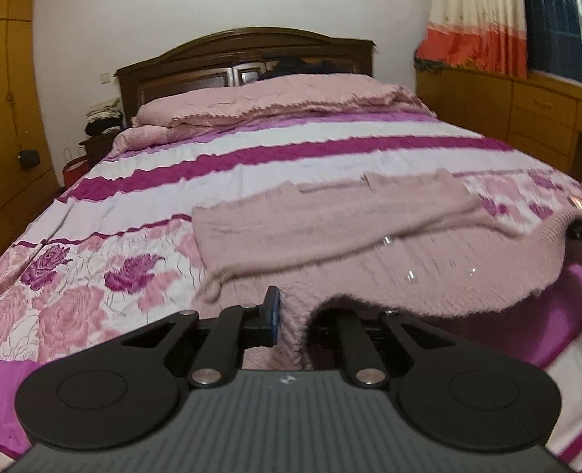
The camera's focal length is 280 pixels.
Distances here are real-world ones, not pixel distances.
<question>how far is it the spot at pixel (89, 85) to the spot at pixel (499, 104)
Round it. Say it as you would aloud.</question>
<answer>Ten feet.</answer>
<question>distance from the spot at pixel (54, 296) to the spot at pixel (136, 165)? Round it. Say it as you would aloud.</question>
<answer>Two feet.</answer>
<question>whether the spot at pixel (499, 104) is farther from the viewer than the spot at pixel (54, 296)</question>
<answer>Yes.</answer>
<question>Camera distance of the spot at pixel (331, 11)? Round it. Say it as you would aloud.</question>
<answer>Six feet.</answer>
